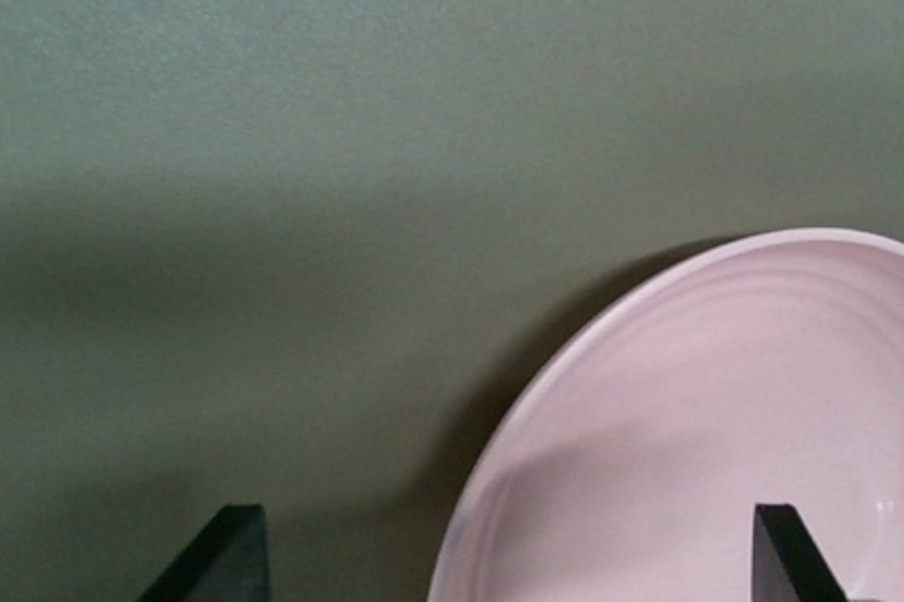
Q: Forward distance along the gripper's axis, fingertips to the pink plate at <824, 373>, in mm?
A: 79 millimetres.
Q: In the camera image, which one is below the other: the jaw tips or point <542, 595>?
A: Point <542, 595>.
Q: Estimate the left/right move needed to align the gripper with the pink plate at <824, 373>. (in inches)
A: Right 3 inches.
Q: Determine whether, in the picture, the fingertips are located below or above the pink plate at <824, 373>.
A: Below.
